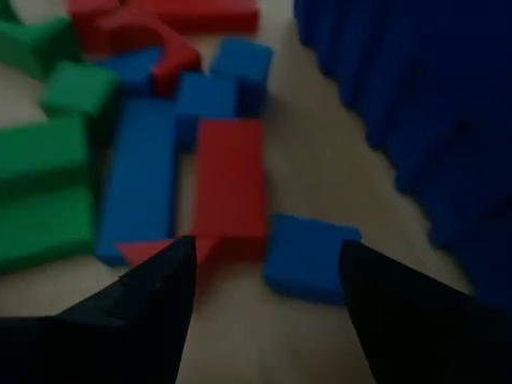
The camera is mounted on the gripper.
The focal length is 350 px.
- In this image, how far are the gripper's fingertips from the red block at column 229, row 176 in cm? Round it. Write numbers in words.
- five centimetres
